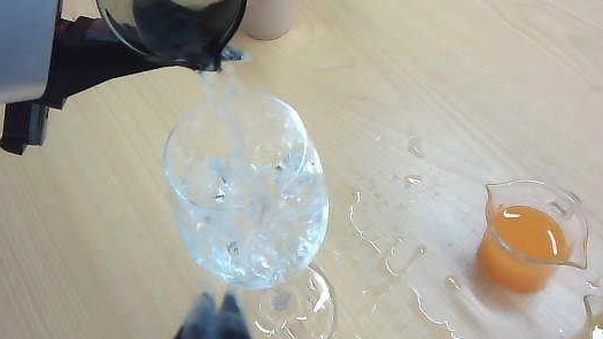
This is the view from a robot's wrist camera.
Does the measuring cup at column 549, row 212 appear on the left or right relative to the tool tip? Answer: Right
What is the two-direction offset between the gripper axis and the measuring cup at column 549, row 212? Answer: Right 7.6 in / down 6.5 in
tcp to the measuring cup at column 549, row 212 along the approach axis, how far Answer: 8.0 in
